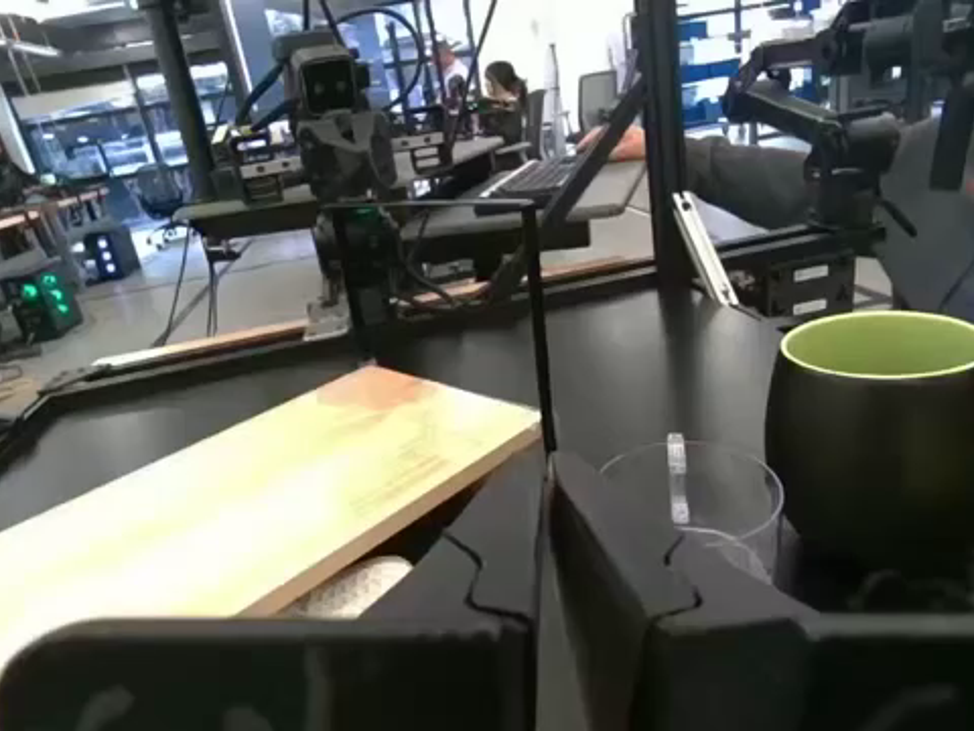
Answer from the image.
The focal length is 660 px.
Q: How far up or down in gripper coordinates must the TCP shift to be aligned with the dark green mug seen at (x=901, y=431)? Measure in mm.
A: 61mm down
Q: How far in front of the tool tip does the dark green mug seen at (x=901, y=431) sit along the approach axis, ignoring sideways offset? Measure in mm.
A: 153mm
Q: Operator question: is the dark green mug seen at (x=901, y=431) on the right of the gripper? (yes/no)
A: Yes
